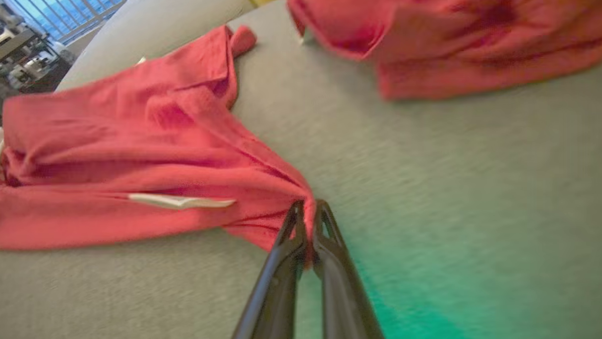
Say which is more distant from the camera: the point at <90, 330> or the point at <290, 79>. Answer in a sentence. The point at <290, 79> is more distant.
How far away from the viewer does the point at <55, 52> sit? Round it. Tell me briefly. 87 in, roughly.
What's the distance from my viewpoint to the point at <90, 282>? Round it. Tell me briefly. Maybe 5 in.
